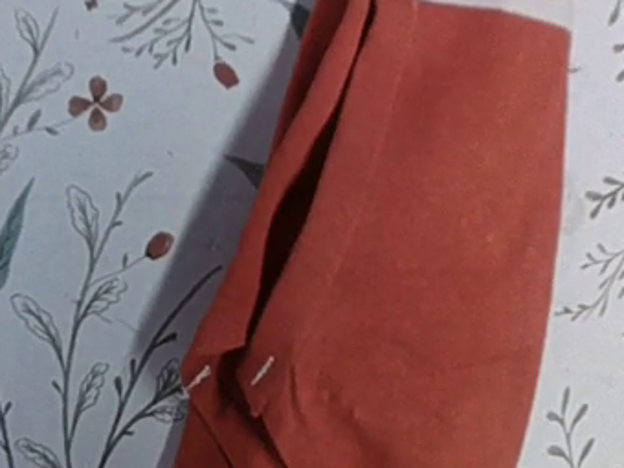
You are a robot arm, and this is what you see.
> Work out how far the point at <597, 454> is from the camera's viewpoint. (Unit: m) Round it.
0.18 metres from the camera.
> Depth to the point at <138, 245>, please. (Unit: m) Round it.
It's 0.16 metres away.
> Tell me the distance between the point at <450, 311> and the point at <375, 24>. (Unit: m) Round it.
Best guess: 0.07 metres.
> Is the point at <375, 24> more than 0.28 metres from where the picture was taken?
No
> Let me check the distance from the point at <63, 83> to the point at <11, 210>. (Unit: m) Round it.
I get 0.04 metres.
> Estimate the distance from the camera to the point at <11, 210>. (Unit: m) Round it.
I'd estimate 0.15 metres.
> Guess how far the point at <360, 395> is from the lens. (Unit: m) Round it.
Its depth is about 0.15 metres.
